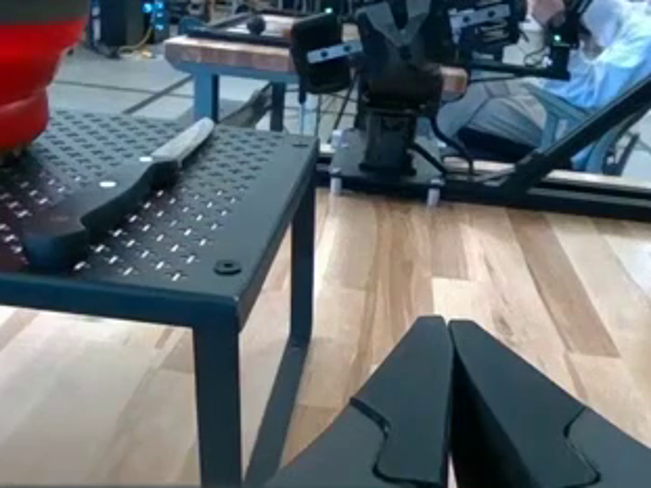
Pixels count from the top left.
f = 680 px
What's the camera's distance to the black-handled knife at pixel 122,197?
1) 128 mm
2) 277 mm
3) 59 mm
2
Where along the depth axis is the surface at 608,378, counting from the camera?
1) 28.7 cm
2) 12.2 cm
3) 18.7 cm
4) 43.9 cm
4
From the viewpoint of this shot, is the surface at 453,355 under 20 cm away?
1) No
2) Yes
2
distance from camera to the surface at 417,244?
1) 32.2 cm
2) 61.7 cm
2
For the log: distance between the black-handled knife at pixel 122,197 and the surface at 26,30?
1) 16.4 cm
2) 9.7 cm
2
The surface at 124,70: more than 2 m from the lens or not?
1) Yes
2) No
1
